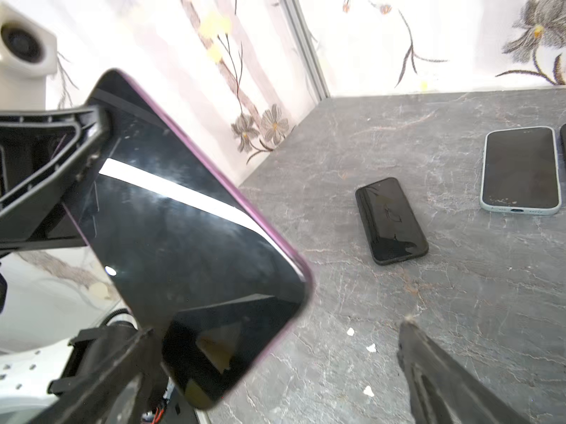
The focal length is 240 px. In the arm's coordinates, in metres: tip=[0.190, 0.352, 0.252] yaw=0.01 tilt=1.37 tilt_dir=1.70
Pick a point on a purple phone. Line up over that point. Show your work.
Purple phone: at (211, 278)
Spot straight below the gripper: (275, 340)
Gap right in the picture ≈ -0.012 m
Gap up in the picture ≈ 0.013 m
Picture right, in the arm's axes = (cos(yaw), sin(yaw)) = (cos(0.01), sin(0.01)) = (1.000, 0.010)
Picture up, in the arm's axes = (-sin(yaw), cos(yaw)) = (-0.010, 1.000)
Move = gap right · picture right + gap up · picture up = -0.012 · (1.000, 0.010) + 0.013 · (-0.010, 1.000) = (-0.012, 0.013) m
Target = tip + move = (0.190, 0.352) + (-0.012, 0.013) = (0.178, 0.365) m
Length of the move = √((-0.012)² + 0.013²) = 0.018 m
Already lined up (within 0.02 m)? 0.018 < 0.02, so yes
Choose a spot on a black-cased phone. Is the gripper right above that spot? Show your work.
Black-cased phone: at (394, 234)
Spot straight below the gripper: (275, 340)
Gap right in the picture ≈ 0.077 m
Gap up in the picture ≈ 0.207 m
Picture right, in the arm's axes = (cos(yaw), sin(yaw)) = (cos(0.01), sin(0.01)) = (1.000, 0.010)
Picture up, in the arm's axes = (-sin(yaw), cos(yaw)) = (-0.010, 1.000)
Move = gap right · picture right + gap up · picture up = 0.077 · (1.000, 0.010) + 0.207 · (-0.010, 1.000) = (0.075, 0.208) m
Target = tip + move = (0.190, 0.352) + (0.075, 0.208) = (0.265, 0.560) m
Length of the move = √(0.075² + 0.208²) = 0.221 m
Lined up (within 0.02 m)? 0.221 ≥ 0.02, so no
